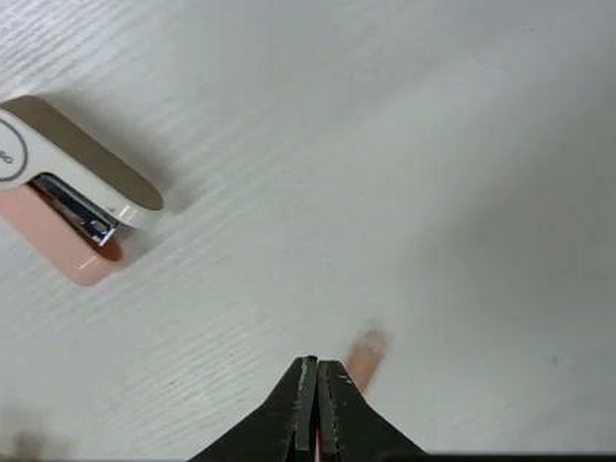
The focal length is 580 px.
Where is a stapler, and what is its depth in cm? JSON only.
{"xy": [54, 183], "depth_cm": 19.1}
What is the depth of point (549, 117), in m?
0.204
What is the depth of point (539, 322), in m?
0.239
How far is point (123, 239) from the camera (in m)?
0.220
